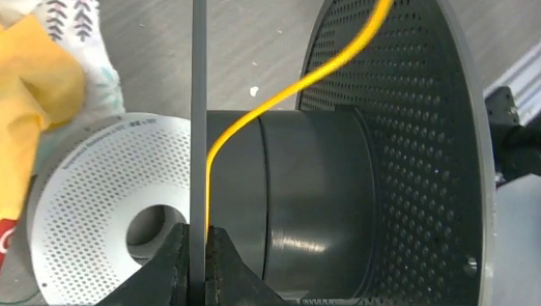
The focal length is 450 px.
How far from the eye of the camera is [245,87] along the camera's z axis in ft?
1.52

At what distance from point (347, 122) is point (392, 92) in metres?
0.03

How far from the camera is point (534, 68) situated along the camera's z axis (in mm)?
720

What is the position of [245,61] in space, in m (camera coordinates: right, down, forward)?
(-0.027, -0.092, 0.462)

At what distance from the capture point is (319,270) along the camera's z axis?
0.16m

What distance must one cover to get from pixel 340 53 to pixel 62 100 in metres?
0.24

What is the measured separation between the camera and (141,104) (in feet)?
1.34

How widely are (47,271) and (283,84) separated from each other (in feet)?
0.98

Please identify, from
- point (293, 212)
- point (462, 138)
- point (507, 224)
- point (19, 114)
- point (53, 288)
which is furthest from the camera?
point (507, 224)

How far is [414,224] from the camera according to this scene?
0.14m

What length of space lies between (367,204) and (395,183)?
0.65 inches

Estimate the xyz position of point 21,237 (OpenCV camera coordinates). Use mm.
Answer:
(-218, 73, 362)

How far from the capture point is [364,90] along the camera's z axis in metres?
0.17

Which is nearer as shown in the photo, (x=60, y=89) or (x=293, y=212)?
(x=293, y=212)

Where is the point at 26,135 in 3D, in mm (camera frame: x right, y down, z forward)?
(-166, -13, 285)

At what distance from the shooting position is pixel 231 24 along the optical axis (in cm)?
44.9

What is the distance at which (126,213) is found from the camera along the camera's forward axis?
0.34 meters

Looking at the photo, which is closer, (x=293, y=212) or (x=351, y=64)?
(x=293, y=212)

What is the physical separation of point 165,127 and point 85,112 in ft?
0.27

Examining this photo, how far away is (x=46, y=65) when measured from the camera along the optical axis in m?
0.34

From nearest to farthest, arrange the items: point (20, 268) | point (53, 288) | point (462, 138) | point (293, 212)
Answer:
point (462, 138) → point (293, 212) → point (53, 288) → point (20, 268)

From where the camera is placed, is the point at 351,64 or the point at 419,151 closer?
the point at 419,151

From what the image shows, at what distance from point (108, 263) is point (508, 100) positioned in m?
0.59
